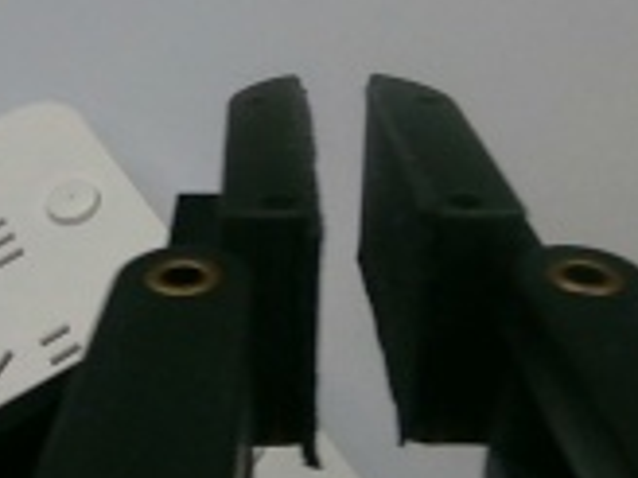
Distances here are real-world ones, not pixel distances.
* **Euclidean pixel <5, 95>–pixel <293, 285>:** 26 centimetres
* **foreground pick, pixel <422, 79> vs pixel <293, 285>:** pixel <293, 285>
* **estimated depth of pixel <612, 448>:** 6 centimetres
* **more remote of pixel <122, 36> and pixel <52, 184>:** pixel <122, 36>
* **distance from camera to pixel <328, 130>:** 29 centimetres
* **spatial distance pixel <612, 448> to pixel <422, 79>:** 25 centimetres
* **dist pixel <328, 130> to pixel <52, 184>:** 9 centimetres
